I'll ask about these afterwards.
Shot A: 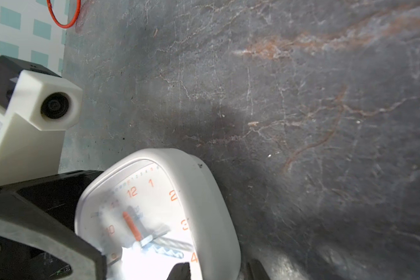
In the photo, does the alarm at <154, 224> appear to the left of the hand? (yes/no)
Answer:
Yes
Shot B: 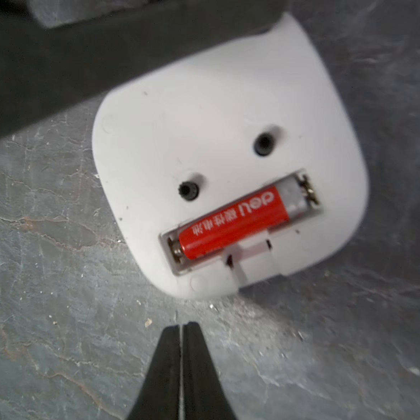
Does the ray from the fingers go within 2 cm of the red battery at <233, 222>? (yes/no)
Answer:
No
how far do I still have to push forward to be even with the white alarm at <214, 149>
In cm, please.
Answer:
3 cm
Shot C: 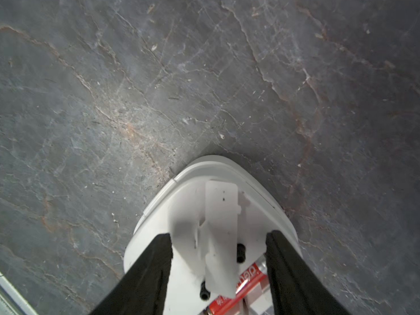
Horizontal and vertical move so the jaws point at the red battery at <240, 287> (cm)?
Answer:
Right 1 cm, down 4 cm
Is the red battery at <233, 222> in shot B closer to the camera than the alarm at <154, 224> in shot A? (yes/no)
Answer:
Yes
